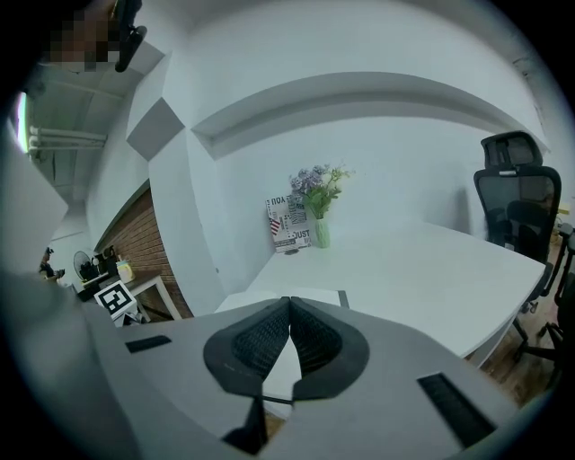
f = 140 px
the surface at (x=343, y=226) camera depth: 63 cm
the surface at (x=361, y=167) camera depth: 56 cm
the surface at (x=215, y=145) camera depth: 65 cm
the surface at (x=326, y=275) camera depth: 36 cm
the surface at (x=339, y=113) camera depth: 52 cm
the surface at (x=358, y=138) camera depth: 53 cm
